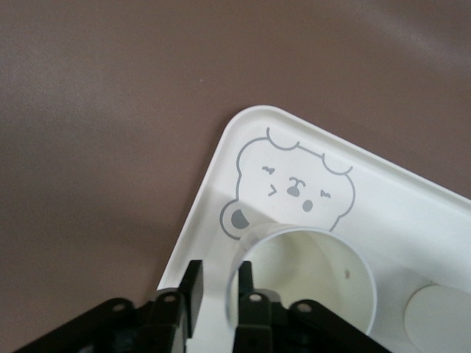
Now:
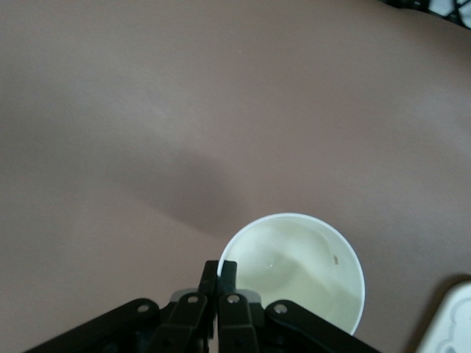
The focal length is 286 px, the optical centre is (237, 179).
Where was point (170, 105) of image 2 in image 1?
out of view
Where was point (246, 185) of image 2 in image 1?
out of view
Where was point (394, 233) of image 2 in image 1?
[156, 47]
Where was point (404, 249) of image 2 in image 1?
[171, 72]
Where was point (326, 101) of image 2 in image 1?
out of view
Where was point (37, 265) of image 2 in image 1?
out of view
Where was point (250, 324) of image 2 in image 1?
on the gripper
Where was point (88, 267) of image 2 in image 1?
out of view
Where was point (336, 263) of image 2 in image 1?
moved
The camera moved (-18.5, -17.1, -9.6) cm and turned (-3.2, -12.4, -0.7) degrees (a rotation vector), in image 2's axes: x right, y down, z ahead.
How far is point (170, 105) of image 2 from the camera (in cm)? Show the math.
Same point in image 1: out of view, so can't triangulate
Estimated depth ≈ 32.1 cm
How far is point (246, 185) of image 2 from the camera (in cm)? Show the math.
Same point in image 1: out of view, so can't triangulate
Estimated depth ≈ 32.0 cm
